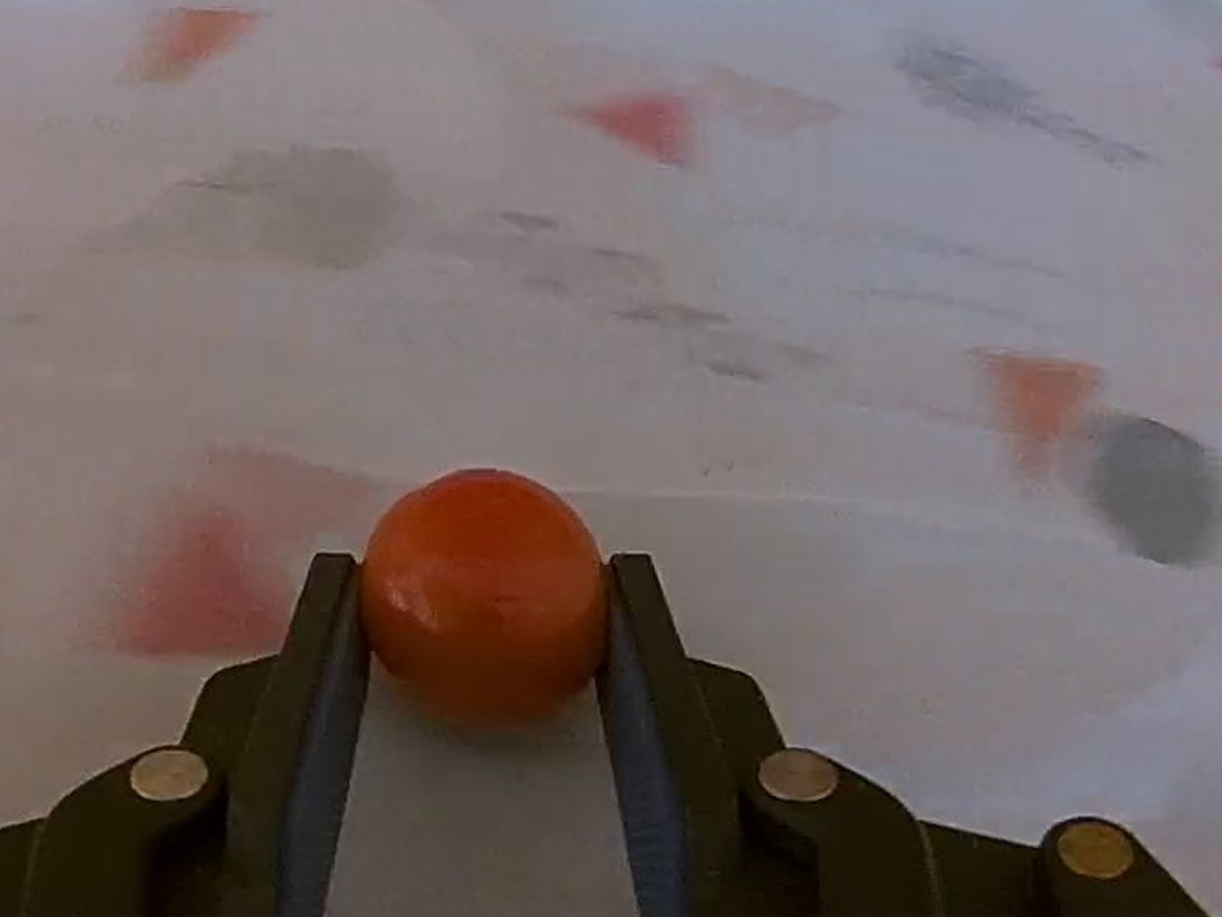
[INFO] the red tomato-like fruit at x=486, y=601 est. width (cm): 2.7
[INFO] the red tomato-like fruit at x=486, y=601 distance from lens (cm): 10.5
